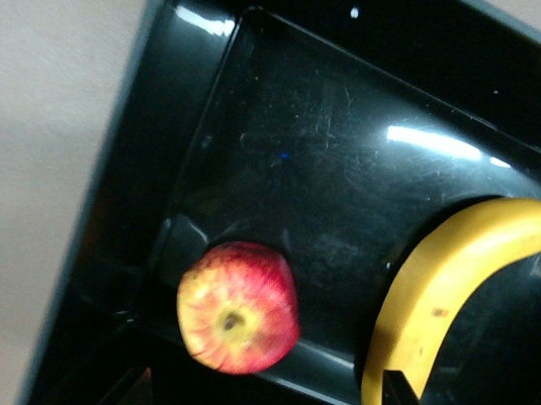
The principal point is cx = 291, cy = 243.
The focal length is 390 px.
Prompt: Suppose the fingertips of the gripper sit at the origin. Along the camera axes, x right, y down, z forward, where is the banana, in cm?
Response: (10.3, -3.5, 6.2)

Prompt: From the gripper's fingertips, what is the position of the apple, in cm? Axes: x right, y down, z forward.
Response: (-1.7, -2.9, 3.7)

